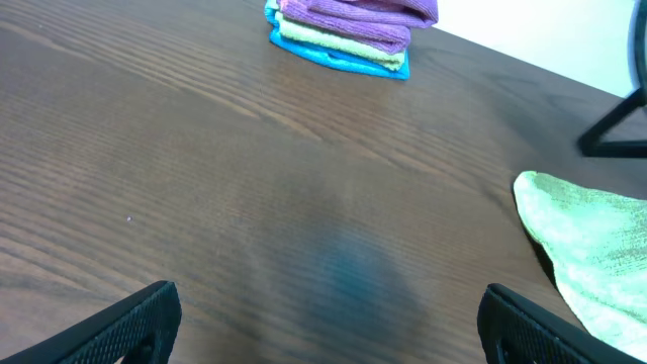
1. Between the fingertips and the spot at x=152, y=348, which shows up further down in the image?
the spot at x=152, y=348
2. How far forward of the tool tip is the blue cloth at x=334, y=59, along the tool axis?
13.1 in
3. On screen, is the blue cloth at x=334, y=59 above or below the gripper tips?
above
